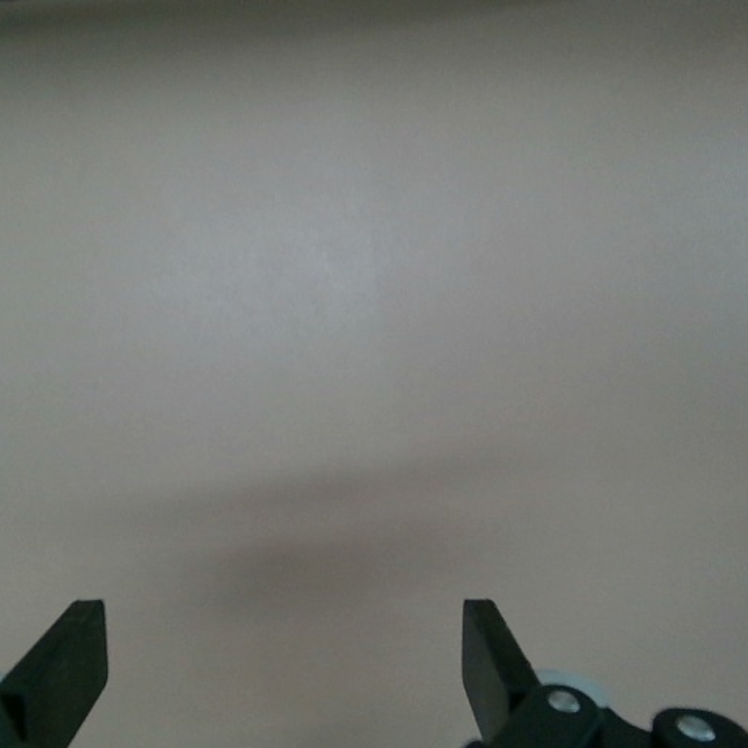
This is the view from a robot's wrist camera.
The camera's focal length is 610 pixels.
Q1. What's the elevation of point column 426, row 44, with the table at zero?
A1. about 0.0 cm

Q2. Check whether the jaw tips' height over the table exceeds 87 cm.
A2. no

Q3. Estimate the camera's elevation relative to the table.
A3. about 57.8 cm

